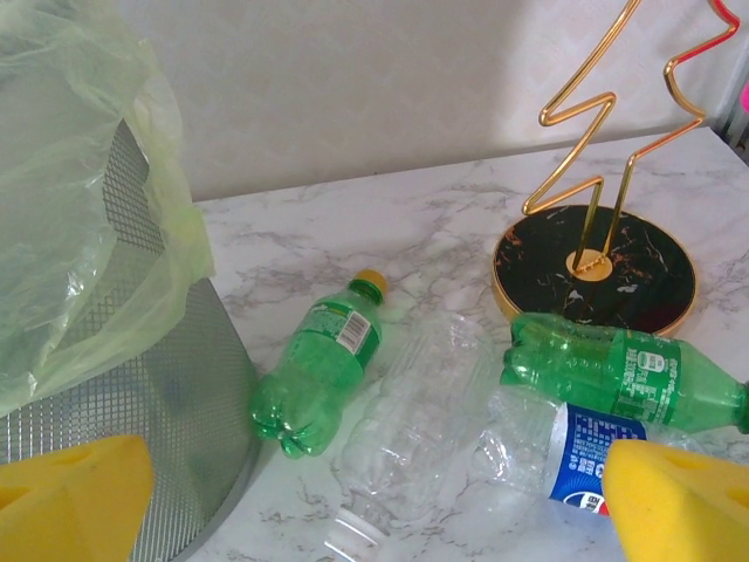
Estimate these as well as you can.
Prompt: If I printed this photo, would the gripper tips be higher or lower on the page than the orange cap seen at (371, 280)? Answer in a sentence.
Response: In the photo, the gripper tips appear lower than the orange cap seen at (371, 280).

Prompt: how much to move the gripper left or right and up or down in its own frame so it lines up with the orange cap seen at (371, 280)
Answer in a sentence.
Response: The gripper should go 0.006 meters to the left and 0.086 meters down.

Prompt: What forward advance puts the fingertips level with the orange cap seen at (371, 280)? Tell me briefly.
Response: Still 0.283 meters.

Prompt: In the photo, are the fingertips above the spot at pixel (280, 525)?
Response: Yes.

